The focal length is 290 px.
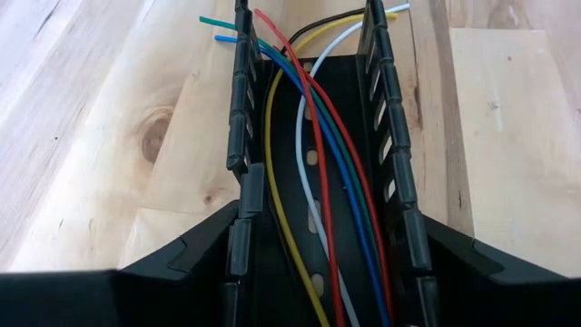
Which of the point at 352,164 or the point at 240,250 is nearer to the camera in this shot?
the point at 240,250

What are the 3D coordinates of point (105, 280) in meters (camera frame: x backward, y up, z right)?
(-0.035, -0.014, -0.022)

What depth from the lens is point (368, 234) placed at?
0.319 feet

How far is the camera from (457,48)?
0.471 feet

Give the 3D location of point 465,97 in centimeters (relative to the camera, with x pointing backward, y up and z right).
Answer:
(-13.1, 3.1, 7.8)

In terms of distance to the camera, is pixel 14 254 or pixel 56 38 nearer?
pixel 14 254

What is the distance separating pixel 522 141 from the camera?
0.395 feet

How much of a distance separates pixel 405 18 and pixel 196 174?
0.133 meters

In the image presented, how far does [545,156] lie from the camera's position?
0.383ft

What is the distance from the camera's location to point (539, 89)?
130mm

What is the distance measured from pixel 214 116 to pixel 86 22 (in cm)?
11.1

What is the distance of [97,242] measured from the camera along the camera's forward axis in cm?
11.5

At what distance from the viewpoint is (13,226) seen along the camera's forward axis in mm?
120

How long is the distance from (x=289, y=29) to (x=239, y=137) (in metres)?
0.100

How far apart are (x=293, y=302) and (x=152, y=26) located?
0.163 m

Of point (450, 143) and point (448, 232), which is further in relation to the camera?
point (450, 143)

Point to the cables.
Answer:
(323, 173)

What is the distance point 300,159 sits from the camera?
0.368ft
